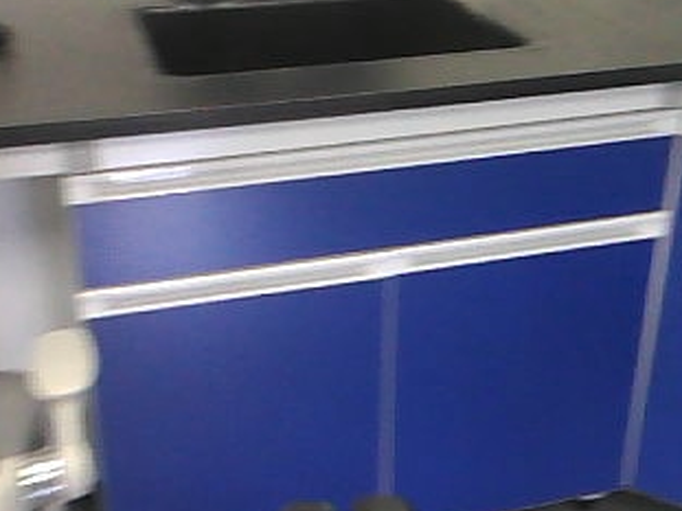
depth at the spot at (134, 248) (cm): 126.3
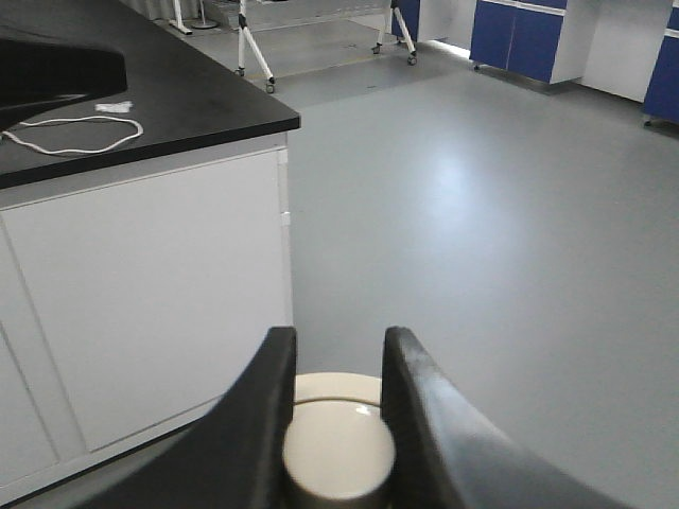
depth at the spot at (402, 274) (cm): 190.3
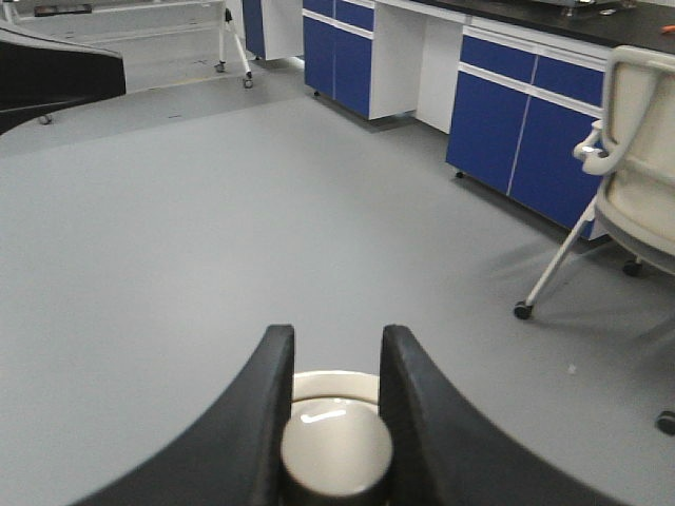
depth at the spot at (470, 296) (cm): 172.1
